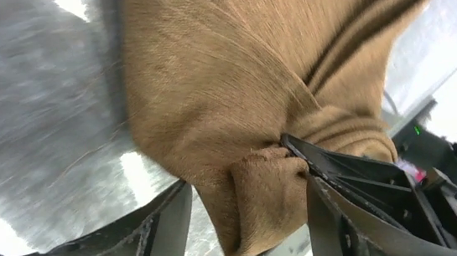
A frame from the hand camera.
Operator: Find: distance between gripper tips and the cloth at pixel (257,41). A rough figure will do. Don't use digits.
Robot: Seven centimetres
